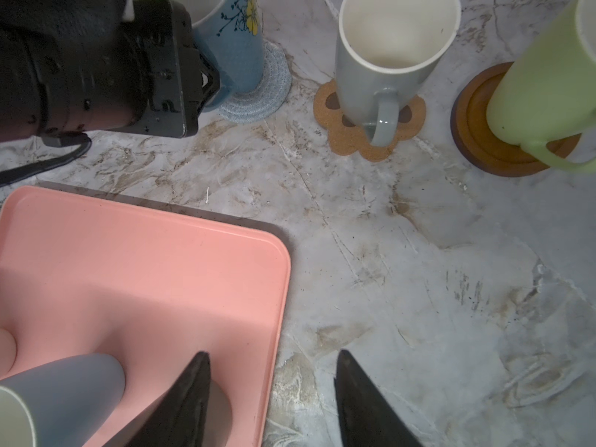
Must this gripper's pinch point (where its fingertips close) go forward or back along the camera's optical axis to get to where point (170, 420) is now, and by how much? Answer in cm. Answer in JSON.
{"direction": "back", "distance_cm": 3.4}

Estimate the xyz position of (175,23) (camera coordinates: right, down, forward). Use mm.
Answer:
(-65, -98, 125)

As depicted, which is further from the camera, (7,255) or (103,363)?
(7,255)

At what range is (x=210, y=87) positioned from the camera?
21.3cm

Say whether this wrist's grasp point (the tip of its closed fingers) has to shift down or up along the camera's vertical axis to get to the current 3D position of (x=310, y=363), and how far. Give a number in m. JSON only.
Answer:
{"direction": "down", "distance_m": 0.085}

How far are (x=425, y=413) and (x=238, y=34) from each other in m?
0.357

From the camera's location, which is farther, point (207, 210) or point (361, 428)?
point (207, 210)

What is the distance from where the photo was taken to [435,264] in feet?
0.872

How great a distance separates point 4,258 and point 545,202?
2.047 ft

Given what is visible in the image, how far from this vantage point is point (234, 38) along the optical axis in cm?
20.1

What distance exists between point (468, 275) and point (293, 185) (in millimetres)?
194

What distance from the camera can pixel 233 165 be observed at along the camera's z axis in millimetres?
291

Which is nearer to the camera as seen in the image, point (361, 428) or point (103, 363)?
point (361, 428)

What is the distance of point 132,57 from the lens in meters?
0.128

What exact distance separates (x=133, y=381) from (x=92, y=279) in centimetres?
12.3

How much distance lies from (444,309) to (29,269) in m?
0.484

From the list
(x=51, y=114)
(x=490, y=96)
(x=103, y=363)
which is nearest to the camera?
(x=51, y=114)

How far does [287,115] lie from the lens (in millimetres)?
295

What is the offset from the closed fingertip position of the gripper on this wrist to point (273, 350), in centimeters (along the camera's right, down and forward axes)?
(-1.6, 7.3, 16.4)

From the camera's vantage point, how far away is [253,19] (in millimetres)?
206

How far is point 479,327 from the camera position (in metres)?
0.257

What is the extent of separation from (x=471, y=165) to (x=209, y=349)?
1.078 feet

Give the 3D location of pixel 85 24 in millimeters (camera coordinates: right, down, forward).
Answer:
(-98, -86, 105)

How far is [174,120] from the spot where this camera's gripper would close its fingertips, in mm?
134

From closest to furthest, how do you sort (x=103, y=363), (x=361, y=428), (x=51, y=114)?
(x=361, y=428) < (x=51, y=114) < (x=103, y=363)

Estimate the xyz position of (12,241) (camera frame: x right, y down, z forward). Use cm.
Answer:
(-37.5, 2.2, 29.2)

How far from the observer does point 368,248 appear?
10.68 inches
